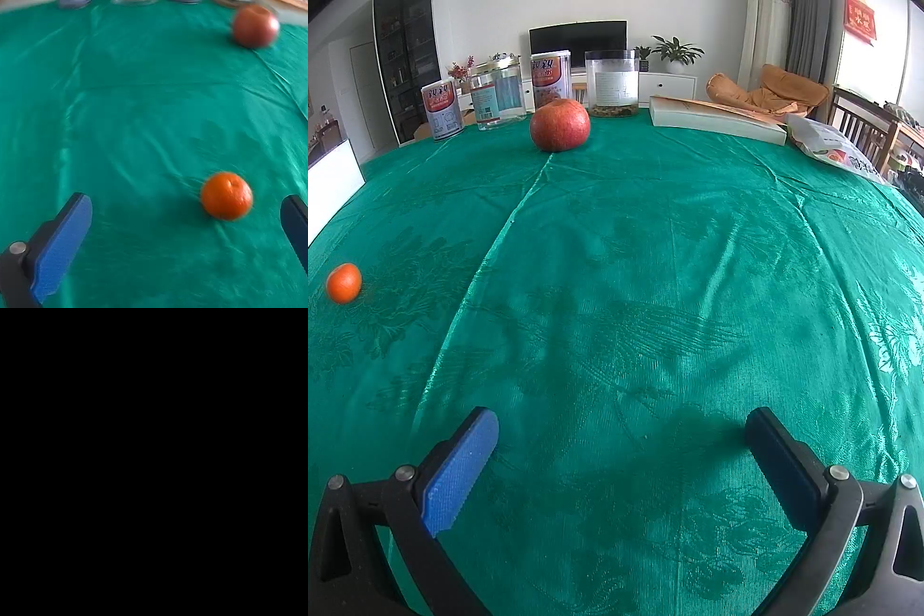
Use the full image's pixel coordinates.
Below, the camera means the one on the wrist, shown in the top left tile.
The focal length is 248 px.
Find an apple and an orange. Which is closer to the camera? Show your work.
Apple: pixel (255, 26), depth ≈ 30.2 cm
Orange: pixel (227, 196), depth ≈ 14.9 cm
Depths: 14.9 < 30.2
Answer: orange
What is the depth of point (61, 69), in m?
0.25
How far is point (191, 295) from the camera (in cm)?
12.4
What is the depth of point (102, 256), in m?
0.13
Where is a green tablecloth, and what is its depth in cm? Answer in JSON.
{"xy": [148, 103], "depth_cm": 23.2}
